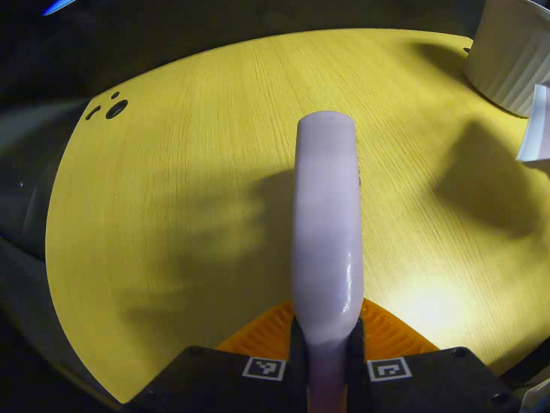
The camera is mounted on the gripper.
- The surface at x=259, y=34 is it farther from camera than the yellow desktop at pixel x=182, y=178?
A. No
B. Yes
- B
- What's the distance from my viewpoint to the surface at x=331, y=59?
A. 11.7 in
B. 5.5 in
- A
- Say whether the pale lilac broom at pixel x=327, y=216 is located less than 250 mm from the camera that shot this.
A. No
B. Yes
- B
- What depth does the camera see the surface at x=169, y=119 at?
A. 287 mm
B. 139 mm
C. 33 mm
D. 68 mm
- A
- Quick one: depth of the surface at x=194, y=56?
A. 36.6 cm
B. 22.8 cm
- A
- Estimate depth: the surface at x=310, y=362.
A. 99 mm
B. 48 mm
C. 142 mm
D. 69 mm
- A
